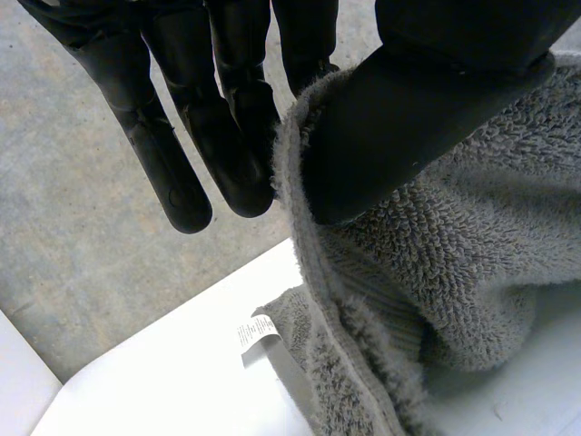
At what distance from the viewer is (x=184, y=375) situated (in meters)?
0.405

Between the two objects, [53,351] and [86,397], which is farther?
[53,351]

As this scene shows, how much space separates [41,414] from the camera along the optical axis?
0.498m

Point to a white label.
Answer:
(256, 331)

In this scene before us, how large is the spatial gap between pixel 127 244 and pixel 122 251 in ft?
0.046

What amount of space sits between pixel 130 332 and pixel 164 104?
39.8 cm

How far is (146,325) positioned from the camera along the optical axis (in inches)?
24.59

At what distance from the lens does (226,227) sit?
64.9cm

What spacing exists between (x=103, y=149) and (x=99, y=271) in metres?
0.204

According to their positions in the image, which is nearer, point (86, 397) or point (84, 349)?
point (86, 397)

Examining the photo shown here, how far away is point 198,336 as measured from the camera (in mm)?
483

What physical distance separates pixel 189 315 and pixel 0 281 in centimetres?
30.4

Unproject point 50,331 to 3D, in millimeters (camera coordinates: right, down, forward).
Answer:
(-401, 184, 587)

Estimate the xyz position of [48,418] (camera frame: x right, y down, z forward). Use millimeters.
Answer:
(-333, 271, 485)

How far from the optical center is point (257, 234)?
0.665 metres

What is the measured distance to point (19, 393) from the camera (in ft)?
1.607

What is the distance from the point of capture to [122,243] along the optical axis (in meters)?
0.604
